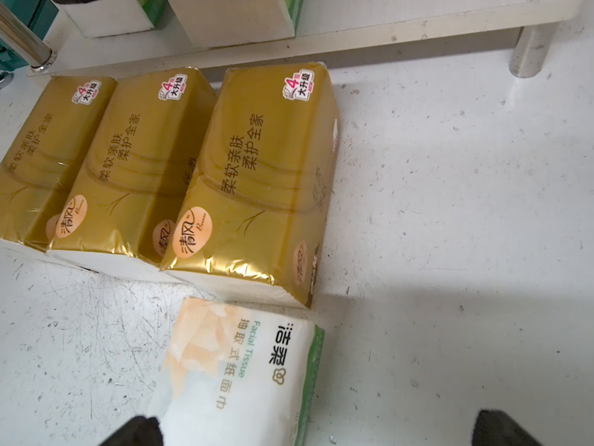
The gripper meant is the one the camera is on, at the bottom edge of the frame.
<question>How far must I push the gripper forward so the fingertips line up with the end gold box near (x=245, y=248)?</question>
<answer>11.4 centimeters</answer>
<question>Is the end gold box near (x=245, y=248) left or right of the gripper, and by how much?</question>
<answer>Left by 4.0 centimeters</answer>
